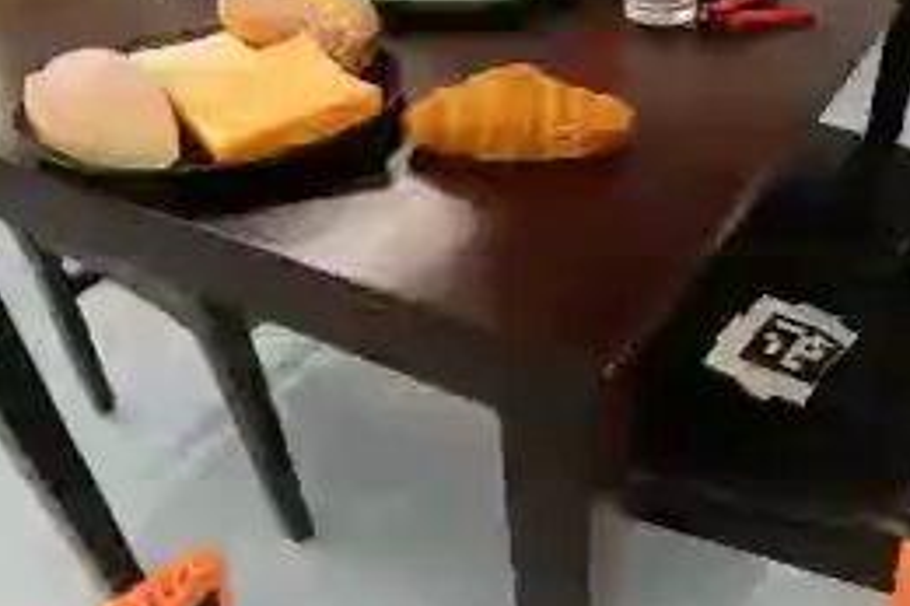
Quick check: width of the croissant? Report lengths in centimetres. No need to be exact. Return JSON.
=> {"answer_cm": 6}
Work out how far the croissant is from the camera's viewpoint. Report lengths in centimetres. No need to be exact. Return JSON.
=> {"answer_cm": 51}
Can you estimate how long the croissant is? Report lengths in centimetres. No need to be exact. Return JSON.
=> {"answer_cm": 14}
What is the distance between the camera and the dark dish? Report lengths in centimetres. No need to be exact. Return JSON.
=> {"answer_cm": 51}
